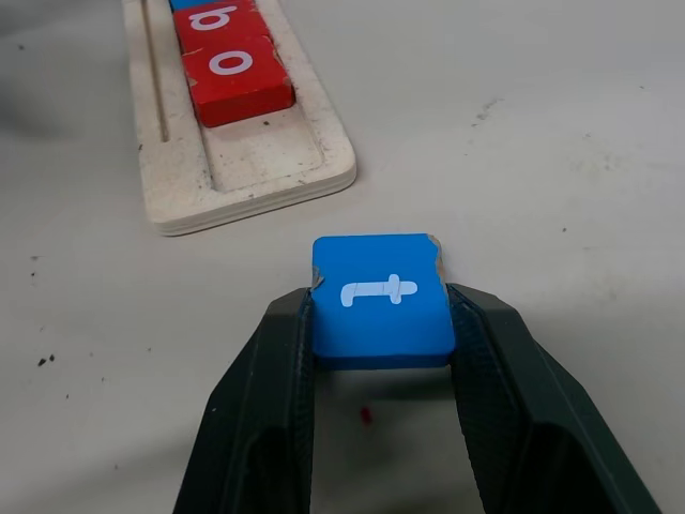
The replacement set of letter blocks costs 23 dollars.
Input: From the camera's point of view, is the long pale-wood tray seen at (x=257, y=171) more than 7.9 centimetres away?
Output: yes
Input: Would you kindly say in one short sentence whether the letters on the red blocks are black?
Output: No, the letters on the red blocks are white.
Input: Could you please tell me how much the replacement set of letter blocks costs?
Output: 23 dollars
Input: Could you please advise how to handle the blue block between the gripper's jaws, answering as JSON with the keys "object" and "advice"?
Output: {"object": "blue block", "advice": "Hold it by its two opposite sides with a gentle, steady grip, and take care with its chipped corners."}
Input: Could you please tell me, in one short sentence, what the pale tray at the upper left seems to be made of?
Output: The tray seems to be made of wood.
